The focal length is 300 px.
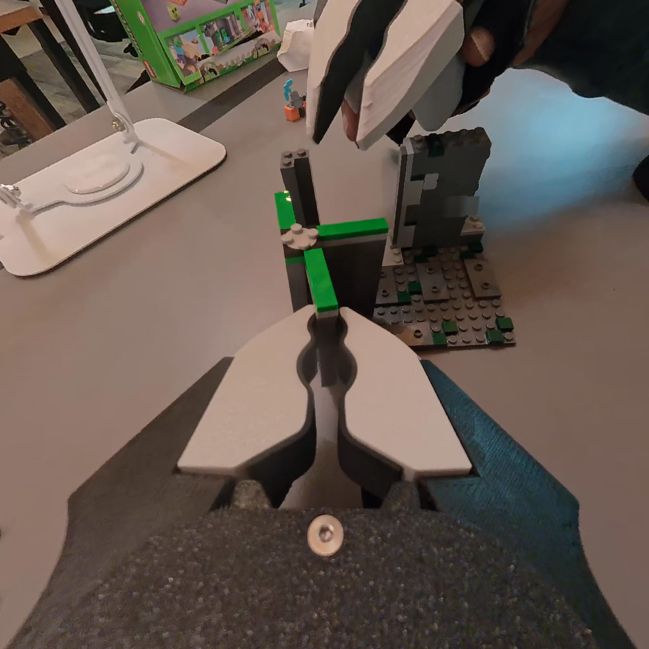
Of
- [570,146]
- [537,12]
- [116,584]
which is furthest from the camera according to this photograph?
[570,146]

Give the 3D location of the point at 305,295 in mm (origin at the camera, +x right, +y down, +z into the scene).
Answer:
(-10, -15, 152)

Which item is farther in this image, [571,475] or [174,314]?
[174,314]

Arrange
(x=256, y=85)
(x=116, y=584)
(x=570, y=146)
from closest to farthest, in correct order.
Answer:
(x=116, y=584) → (x=570, y=146) → (x=256, y=85)

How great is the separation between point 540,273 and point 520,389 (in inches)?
3.51

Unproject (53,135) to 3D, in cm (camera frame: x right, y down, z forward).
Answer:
(-35.0, -24.4, 39.6)

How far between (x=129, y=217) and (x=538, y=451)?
1.157 ft

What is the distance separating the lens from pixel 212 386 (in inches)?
3.27

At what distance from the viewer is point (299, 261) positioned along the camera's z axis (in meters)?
0.133

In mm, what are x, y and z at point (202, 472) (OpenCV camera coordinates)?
(-26, 31, 62)

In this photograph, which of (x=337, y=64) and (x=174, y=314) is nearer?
(x=337, y=64)

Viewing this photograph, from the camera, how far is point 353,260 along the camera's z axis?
14.6 centimetres

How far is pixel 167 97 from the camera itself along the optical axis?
42.4cm

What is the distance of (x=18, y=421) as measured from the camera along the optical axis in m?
0.184

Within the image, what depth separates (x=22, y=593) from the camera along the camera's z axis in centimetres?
13.6

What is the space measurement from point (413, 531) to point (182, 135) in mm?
434

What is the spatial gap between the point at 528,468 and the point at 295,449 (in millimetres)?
51

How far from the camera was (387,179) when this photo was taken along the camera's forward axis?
0.274 meters

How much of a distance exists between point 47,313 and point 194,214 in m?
0.138

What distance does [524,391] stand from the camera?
16.0 centimetres

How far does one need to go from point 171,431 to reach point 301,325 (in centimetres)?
5.5

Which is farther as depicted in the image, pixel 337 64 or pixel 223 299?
pixel 223 299

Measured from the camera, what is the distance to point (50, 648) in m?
0.037
